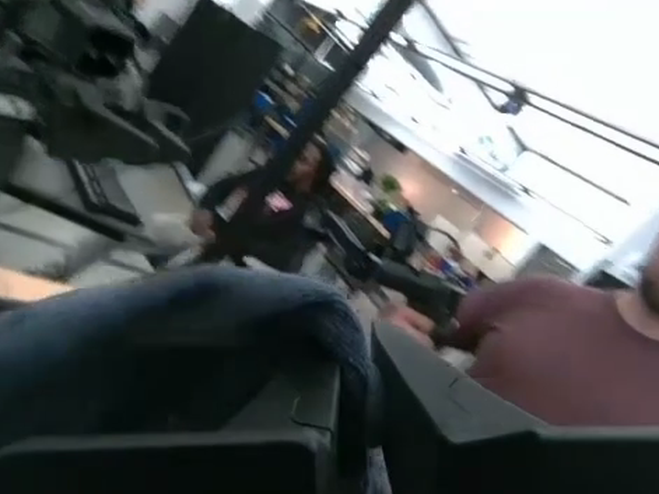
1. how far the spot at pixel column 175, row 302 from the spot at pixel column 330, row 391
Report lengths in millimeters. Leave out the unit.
49
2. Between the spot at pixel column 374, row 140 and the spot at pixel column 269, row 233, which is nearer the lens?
spot at pixel column 269, row 233
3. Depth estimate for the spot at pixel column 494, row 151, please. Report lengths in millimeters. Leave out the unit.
5352
